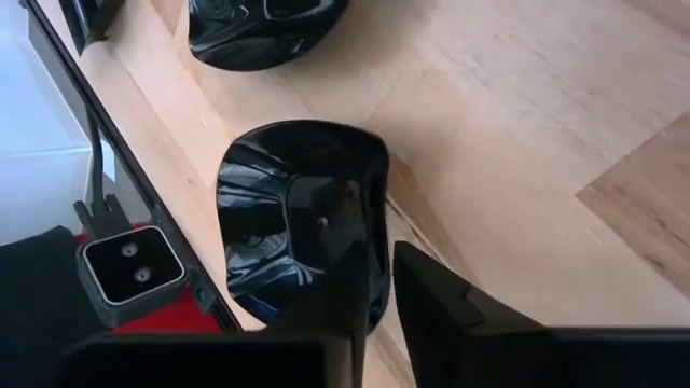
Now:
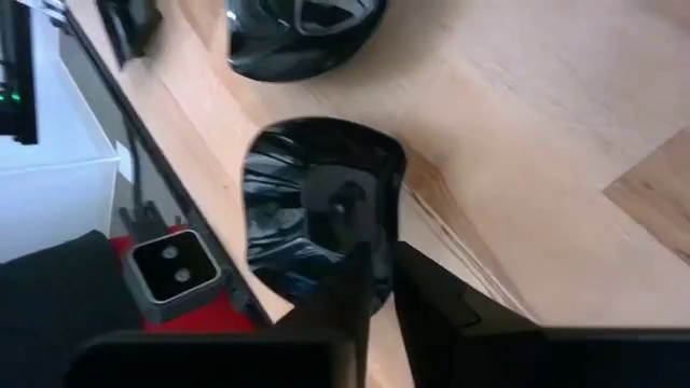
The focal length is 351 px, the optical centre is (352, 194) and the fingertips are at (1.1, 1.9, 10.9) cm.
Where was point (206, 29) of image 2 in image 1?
[171, 11]
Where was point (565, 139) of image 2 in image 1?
[540, 139]
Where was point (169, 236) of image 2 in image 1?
[130, 233]
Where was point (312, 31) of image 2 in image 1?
[277, 15]
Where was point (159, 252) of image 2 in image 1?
[117, 250]
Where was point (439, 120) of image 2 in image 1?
[411, 116]
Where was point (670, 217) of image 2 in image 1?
[641, 222]
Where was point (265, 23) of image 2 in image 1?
[225, 7]
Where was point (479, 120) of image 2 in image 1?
[452, 117]
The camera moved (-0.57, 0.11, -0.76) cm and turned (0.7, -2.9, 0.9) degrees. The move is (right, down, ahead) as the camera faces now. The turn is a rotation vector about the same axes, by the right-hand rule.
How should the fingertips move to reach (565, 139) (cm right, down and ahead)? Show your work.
Same point in image 1: (540, 139)
Lens distortion: small
With the camera's turn undone = (540, 139) rotated by (-0.7, 2.9, -0.9) degrees = (562, 139)
Disparity in x = 562 - 565 = -3 px, too small to triangulate
Depth by eye ≈ 10.2 cm
Right of the camera = (x - centre x) * depth / focal length = (565 - 352) * 10.2 / 351 = 6.2 cm
Down from the camera = (y - centre y) * depth / focal length = (139 - 194) * 10.2 / 351 = -1.6 cm
From the fingertips = (right, down, depth) - fingertips = (6.2, -1.6, 10.2) - (1.1, 1.9, 10.9) = (5.1, -3.5, -0.7) cm
Between the fingers? no
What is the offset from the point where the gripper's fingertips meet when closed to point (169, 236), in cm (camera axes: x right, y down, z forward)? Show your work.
Same point in image 1: (130, 233)
Lens distortion: small
With the camera's turn undone = (130, 233) rotated by (-0.7, 2.9, -0.9) degrees = (154, 239)
Disparity in x = 154 - 169 = -15 px
Pixels from centre = 154 - 352 = -198 px
Depth = (focal length * move right - pixels from centre * move ahead) / disparity = (351 * (-0.57) - (-198) * (-0.76)) / (-15) = (-200.07 - 150.48) / (-15) = -350.55 / (-15) = 23.4 cm
Right of the camera ≈ -12.4 cm
Down from the camera ≈ 2.9 cm
From the fingertips = (right, down, depth) - fingertips = (-12.4, 2.9, 23.4) - (1.1, 1.9, 10.9) = (-13.5, 1.0, 12.5) cm
Between the fingers? no
